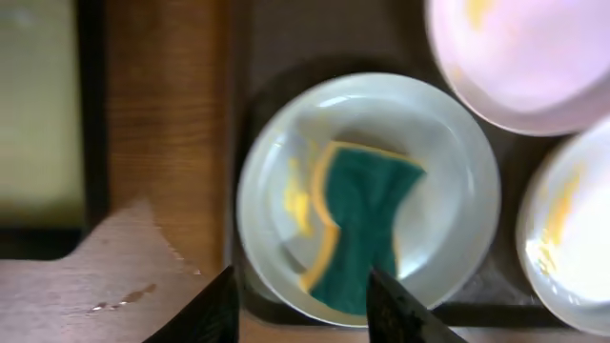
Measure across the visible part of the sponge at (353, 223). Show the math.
Physical size ≈ 11.3 cm
Edge pixels: (330, 307), (375, 148)
Apparent size = √((375 - 330)² + (307 - 148)²) = 165 px
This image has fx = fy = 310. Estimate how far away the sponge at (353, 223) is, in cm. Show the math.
Distance = focal length · physical size / apparent size = 310 · 11.3 / 165 = 21.2 cm
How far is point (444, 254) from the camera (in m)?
0.25
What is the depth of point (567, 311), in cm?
26.1
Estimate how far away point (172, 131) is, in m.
0.22
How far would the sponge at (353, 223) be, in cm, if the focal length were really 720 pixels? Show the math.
Distance = focal length · physical size / apparent size = 720 · 11.3 / 165 = 49.3 cm
